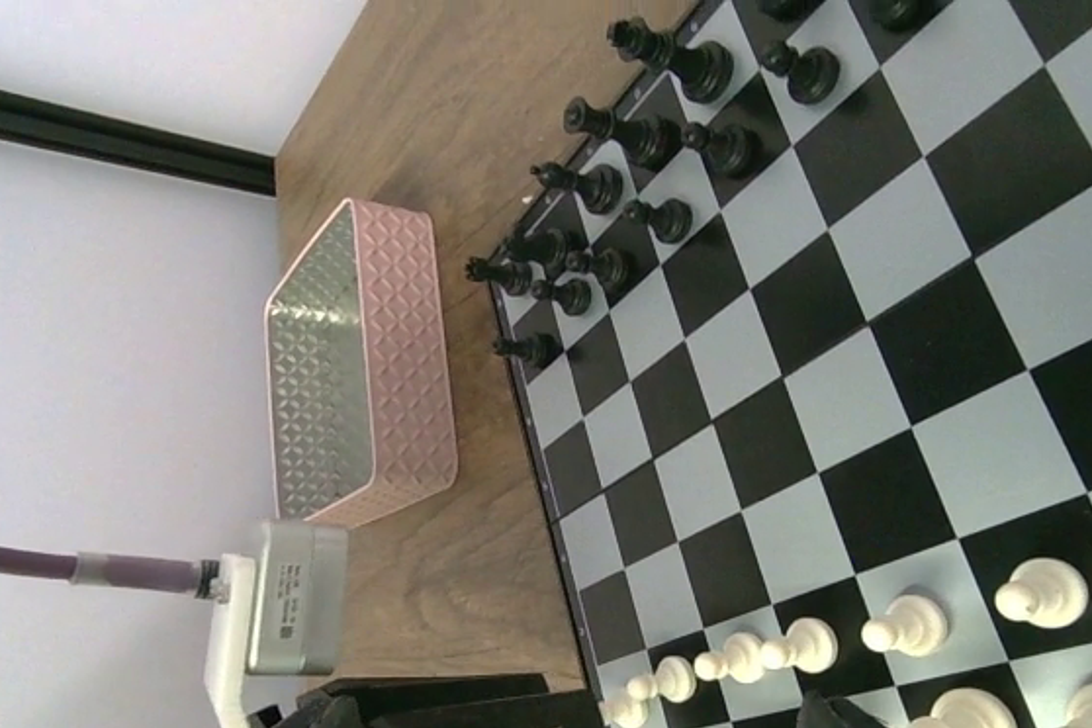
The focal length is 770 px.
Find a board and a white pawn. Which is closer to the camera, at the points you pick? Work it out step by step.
Board: at (907, 366), depth ~ 20.5 cm
White pawn: at (1046, 591), depth ~ 16.9 cm
Depths: 16.9 < 20.5
Answer: white pawn
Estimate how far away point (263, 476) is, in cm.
71.4
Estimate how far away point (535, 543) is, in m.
0.373
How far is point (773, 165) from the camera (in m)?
0.239
